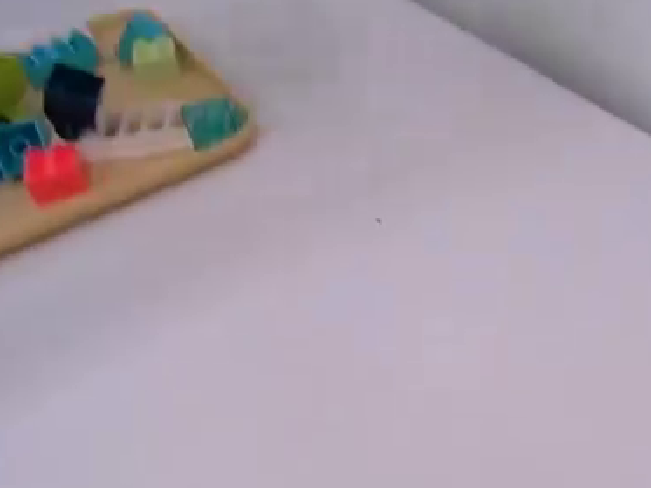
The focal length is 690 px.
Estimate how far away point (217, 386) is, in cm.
33.5
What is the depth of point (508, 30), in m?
0.549
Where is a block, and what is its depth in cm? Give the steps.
Position in the image: (53, 169)
Edge pixels: (25, 179), (84, 169)
Size in pixels = √((84 − 25)² + (179 − 169)²) = 60 px
Physical size ≈ 3.6 cm
Distance = focal length × physical size ÷ size in pixels = 690 × 3.6 ÷ 60 = 41.4 cm
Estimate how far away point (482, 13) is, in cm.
56.7
